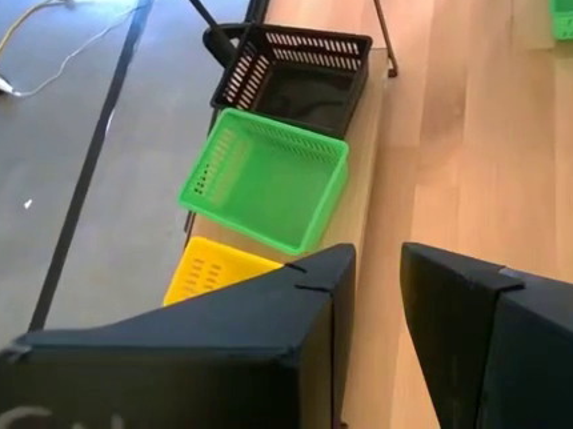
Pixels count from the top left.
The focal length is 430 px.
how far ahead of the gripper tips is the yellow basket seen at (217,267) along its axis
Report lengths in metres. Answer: Something like 0.285 m.
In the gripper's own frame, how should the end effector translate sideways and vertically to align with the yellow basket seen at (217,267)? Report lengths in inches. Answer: Move the gripper 5.2 in to the left and 6.4 in down.
